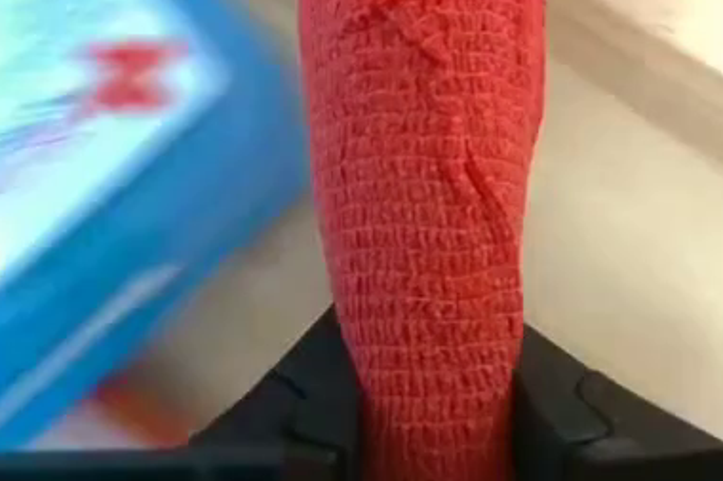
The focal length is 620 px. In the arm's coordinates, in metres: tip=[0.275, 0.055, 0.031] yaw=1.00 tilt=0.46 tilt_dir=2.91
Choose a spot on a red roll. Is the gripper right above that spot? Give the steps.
Red roll: at (419, 168)
Spot straight below the gripper: (428, 330)
Error right in the image ≈ 0.002 m
Error up in the image ≈ 0.023 m
Image right, in the arm's axes = (cos(yaw), sin(yaw)) = (cos(1.00), sin(1.00)) = (0.540, 0.841)
Image up, in the arm's axes = (-sin(yaw), cos(yaw)) = (-0.841, 0.540)
Move = error right × image right + error up × image up = 0.002 × (0.540, 0.841) + 0.023 × (-0.841, 0.540) = (-0.018, 0.014) m
Goal = tip + move = (0.275, 0.055) + (-0.018, 0.014) = (0.257, 0.069) m
Length of the move = √((-0.018)² + 0.014²) = 0.023 m
Lined up (within 0.02 m)? 0.023 ≥ 0.02, so no
